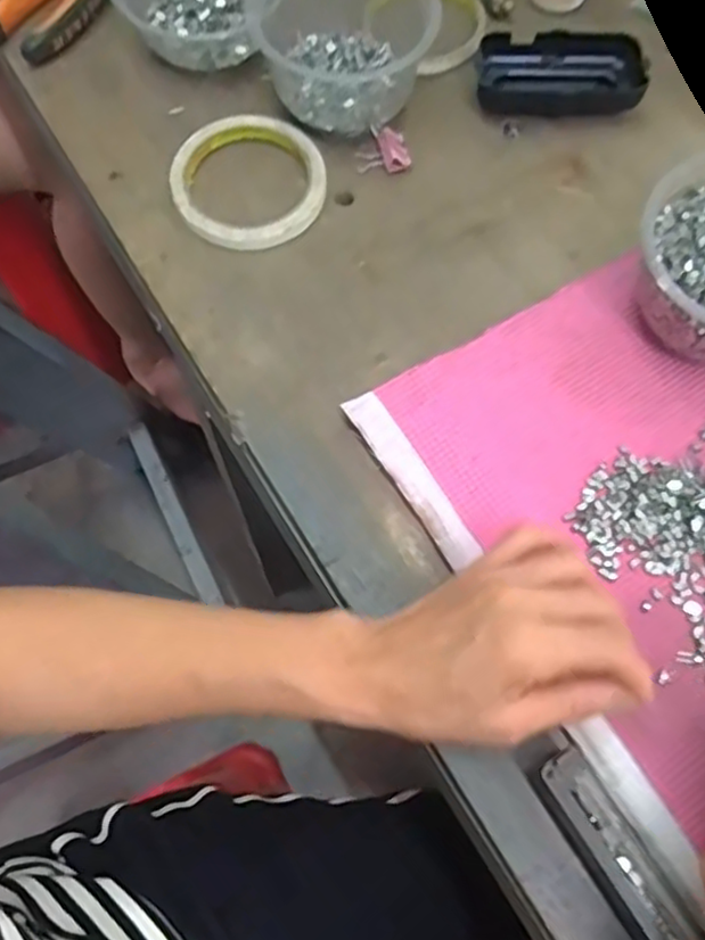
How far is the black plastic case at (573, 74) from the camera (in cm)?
50.1
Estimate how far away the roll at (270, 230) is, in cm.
46.9
